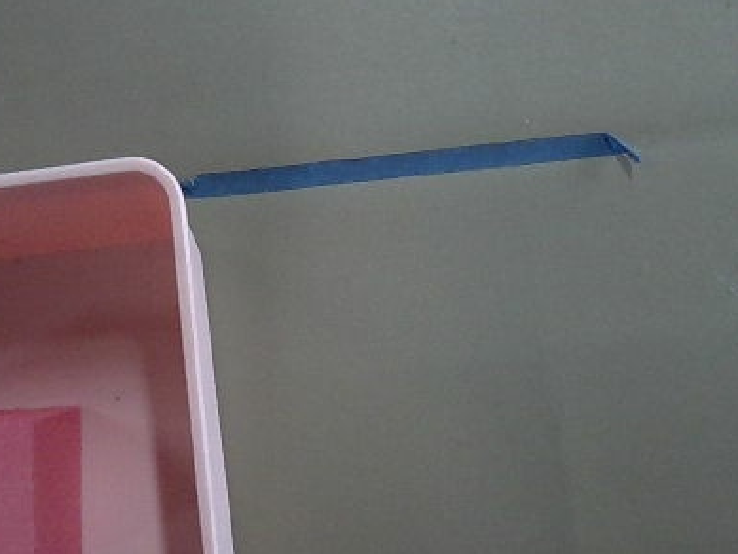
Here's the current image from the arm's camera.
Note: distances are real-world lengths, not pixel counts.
Distance (pixel x=644, y=285, pixel x=21, y=277) - 25.3 cm
pixel x=674, y=365 camera depth - 36.3 cm
pixel x=644, y=285 z-depth - 36.5 cm
